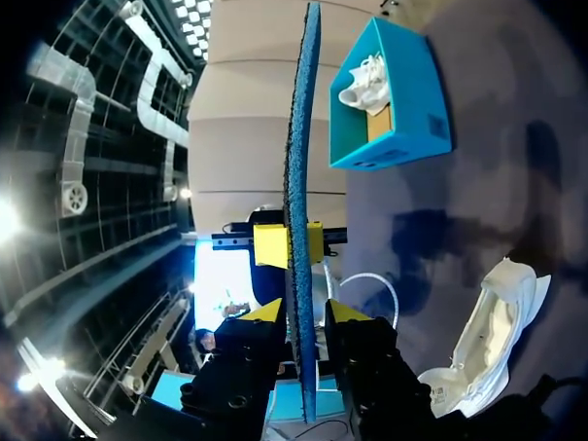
### Which of the surface at (429, 326) and the surface at (404, 218) is at the front, depth-wise?
Should be the surface at (429, 326).

### How far back from the lens is the surface at (177, 327)? In cm, please. A rough figure will do.
Its depth is about 458 cm.

### Depth reading at the surface at (385, 312)? In cm, please. A rough figure will do.
That's 51 cm.

### What's the range from the camera to the surface at (357, 193)? In cm, please. A rough figure will do.
Roughly 75 cm.

### What's the camera depth reading for the surface at (190, 363)? In cm, please. A rough figure will do.
Roughly 450 cm.

### Depth to the surface at (148, 190), please. In cm, please. A rough figure will do.
Looks like 412 cm.

### How far would I have to move to get from the surface at (357, 193) to the surface at (429, 326) in a straight line? In cm, please. A rough figure will do.
Looks like 54 cm.

